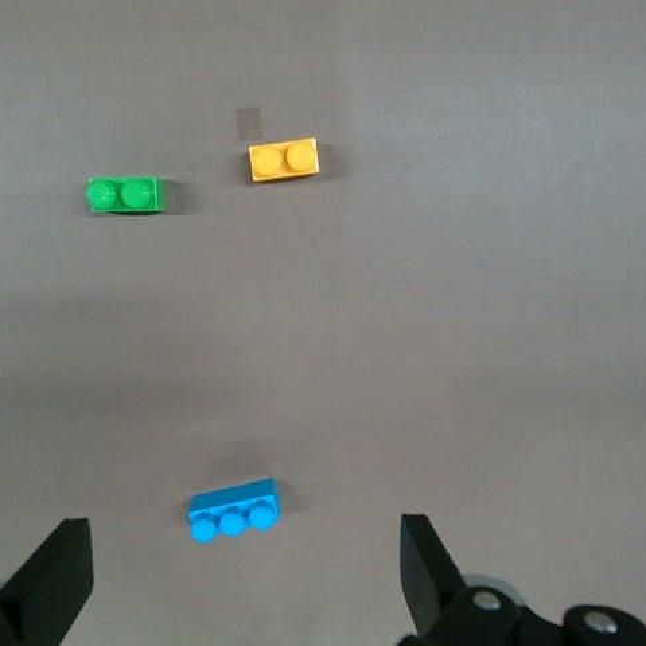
What lateral offset do the fingertips have to make up to be aligned with the yellow block near (281,160)?
right by 1.0cm
If the gripper were to line up with the green brick near (108,194), would it shift left or right?
[1] left [2] right
[1] left
Vertically, in the gripper's view, how far is the yellow block near (281,160) from the jaws' center line?
[1] down by 19.0cm [2] up by 19.0cm
[2] up by 19.0cm
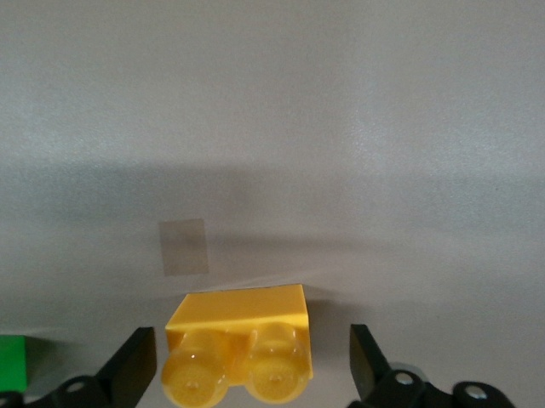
What lateral offset do the fingertips have to make up to be aligned with the green brick near (18,369)?
[1] right by 12.7cm [2] left by 12.7cm
[2] left by 12.7cm
Vertically, in the gripper's view, how far is the green brick near (18,369) from the jaws' center line?
[1] down by 2.5cm [2] up by 2.5cm
[1] down by 2.5cm
